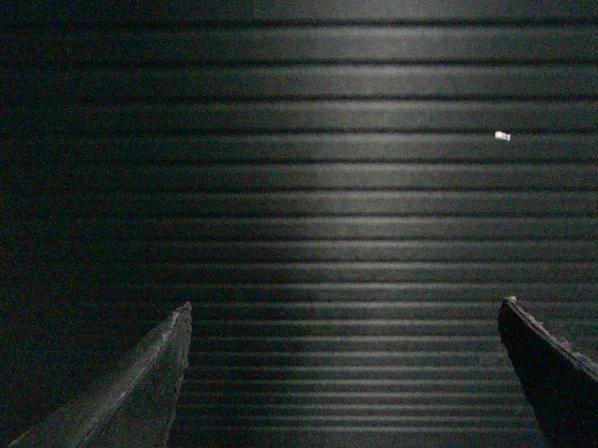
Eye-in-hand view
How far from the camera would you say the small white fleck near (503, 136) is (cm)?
about 27.4 centimetres
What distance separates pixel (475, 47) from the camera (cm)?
about 24.3 centimetres
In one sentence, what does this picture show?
A dark, horizontally ridged surface fills the view, with a small white fleck at the upper right and two dark gripper fingers reaching in from the lower corners.
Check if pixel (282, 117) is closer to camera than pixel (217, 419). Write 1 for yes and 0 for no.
1
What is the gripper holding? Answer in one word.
Nothing
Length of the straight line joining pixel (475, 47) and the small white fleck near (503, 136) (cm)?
about 6.9 centimetres
